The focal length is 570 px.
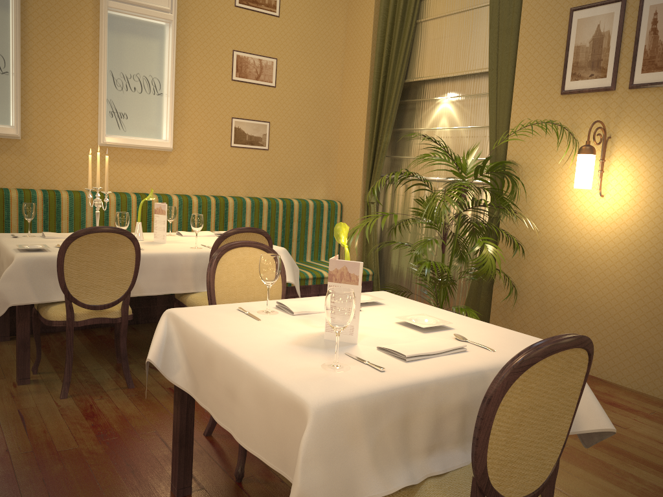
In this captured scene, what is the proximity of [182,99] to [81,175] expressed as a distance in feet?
3.88

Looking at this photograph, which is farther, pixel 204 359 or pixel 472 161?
pixel 472 161

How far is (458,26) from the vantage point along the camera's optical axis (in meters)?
5.25

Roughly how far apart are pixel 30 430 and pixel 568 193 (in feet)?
12.3

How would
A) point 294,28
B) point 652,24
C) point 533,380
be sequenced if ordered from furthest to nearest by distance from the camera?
point 294,28, point 652,24, point 533,380

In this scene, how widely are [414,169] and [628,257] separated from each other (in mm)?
2467

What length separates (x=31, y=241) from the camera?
368 cm

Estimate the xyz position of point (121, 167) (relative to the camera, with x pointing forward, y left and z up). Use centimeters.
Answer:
(521, 191, 74)

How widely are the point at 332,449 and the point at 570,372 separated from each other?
65cm

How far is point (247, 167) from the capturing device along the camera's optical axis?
19.5ft

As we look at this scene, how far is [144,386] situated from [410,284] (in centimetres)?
319

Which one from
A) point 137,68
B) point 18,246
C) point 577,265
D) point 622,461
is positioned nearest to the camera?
point 622,461

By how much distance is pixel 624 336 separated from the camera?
155 inches

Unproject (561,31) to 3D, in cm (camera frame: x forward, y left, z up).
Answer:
(427, -171, 162)

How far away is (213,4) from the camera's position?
18.0ft

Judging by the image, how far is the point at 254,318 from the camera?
84.1 inches

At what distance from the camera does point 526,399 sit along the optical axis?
141 centimetres

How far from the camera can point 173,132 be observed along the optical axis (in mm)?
5375

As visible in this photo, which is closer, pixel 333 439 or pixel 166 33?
pixel 333 439

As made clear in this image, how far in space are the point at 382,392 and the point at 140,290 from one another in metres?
2.40

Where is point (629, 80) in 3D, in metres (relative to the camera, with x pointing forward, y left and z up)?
(3.86, -2.00, 1.13)

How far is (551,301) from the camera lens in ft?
14.4

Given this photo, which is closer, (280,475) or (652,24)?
(280,475)
